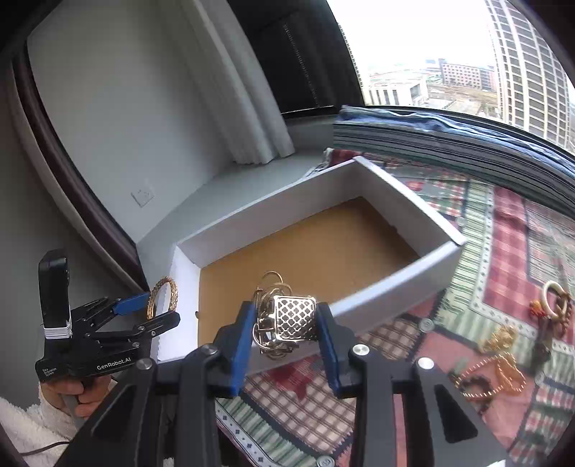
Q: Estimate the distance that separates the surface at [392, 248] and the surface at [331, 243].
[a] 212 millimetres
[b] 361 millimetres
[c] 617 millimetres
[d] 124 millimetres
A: [d] 124 millimetres
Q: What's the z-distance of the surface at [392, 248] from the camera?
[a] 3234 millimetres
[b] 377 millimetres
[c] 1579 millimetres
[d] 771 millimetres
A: [b] 377 millimetres
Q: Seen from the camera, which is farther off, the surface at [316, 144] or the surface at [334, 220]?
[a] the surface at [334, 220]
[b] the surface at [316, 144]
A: [b] the surface at [316, 144]
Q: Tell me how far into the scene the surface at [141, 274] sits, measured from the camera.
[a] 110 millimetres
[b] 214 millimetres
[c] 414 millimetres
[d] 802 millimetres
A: [d] 802 millimetres
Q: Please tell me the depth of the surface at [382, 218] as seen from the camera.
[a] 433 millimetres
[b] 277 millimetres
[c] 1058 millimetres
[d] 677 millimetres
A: [a] 433 millimetres
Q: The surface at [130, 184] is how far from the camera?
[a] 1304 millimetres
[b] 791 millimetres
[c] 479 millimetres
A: [b] 791 millimetres
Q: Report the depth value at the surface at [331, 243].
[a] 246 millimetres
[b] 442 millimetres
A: [b] 442 millimetres
